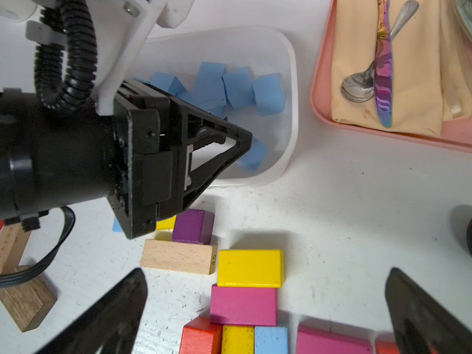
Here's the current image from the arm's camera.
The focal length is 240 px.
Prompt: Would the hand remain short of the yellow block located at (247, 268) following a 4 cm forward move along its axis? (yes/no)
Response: yes

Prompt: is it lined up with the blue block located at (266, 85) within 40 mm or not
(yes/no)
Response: yes

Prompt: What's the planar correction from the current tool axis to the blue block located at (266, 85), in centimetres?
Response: 0.1 cm to the left, then 2.3 cm up

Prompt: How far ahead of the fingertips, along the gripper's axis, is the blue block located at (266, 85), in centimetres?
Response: about 20.7 cm

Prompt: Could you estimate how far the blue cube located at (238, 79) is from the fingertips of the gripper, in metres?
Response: about 0.222 m

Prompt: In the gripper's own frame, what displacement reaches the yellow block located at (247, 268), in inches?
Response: 0.7 in to the left, then 3.9 in down, then 3.2 in forward

